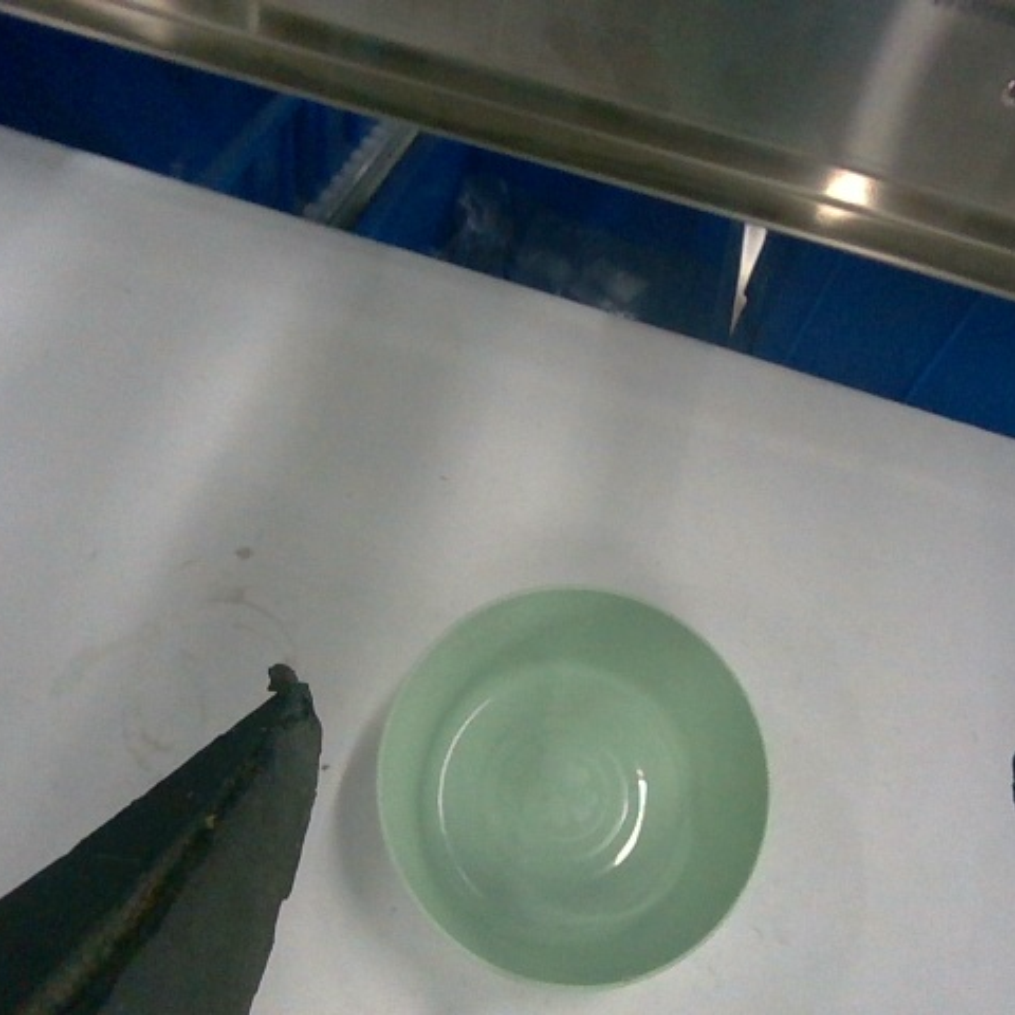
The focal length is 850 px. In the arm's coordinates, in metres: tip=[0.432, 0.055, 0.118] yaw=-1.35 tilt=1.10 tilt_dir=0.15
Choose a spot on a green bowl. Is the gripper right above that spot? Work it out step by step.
Green bowl: at (574, 785)
Going straight down, the gripper lands at: (532, 925)
Error right in the image ≈ 0.012 m
Error up in the image ≈ 0.045 m
Image right, in the arm's axes = (cos(yaw), sin(yaw)) = (cos(-1.35), sin(-1.35)) = (0.219, -0.976)
Image up, in the arm's axes = (-sin(yaw), cos(yaw)) = (0.976, 0.219)
Move = error right × image right + error up × image up = 0.012 × (0.219, -0.976) + 0.045 × (0.976, 0.219) = (0.047, -0.002) m
New position = tip + move = (0.432, 0.055) + (0.047, -0.002) = (0.479, 0.053) m
Distance to move = √(0.047² + (-0.002)²) = 0.047 m
Lined up (within 0.02 m)? 0.047 ≥ 0.02, so no
